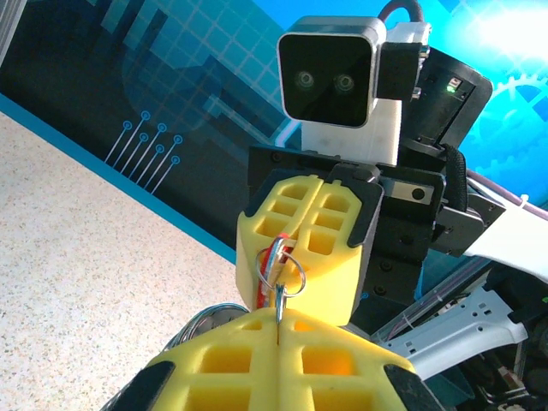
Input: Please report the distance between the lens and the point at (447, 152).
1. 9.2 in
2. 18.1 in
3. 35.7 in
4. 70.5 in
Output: 1.
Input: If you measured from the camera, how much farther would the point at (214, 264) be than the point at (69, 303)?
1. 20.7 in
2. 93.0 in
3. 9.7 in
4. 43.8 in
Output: 3.
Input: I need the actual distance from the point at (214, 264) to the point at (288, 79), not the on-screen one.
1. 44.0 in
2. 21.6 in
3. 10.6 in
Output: 2.
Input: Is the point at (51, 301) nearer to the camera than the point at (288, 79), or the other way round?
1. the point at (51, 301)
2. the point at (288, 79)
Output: 2.
